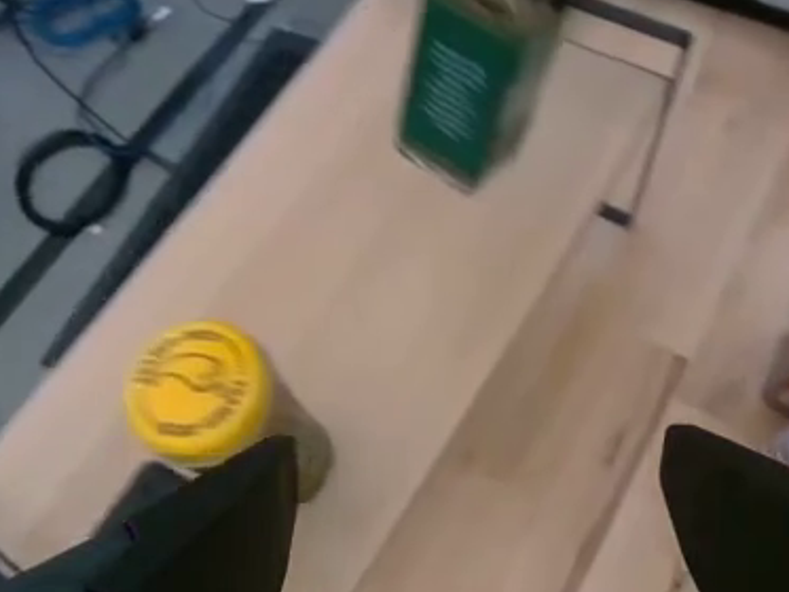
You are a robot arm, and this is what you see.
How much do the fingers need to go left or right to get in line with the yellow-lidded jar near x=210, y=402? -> 77 millimeters to the left
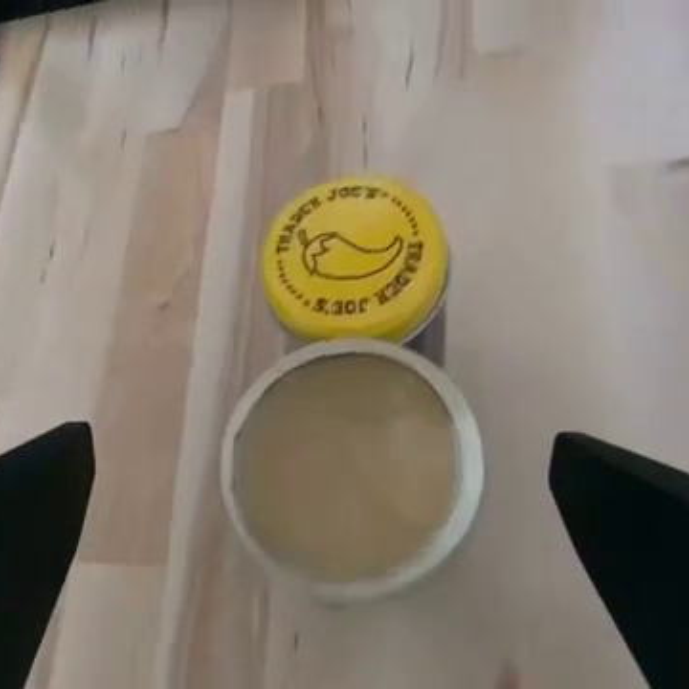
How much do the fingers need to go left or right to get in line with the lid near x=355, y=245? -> 12 millimeters to the right
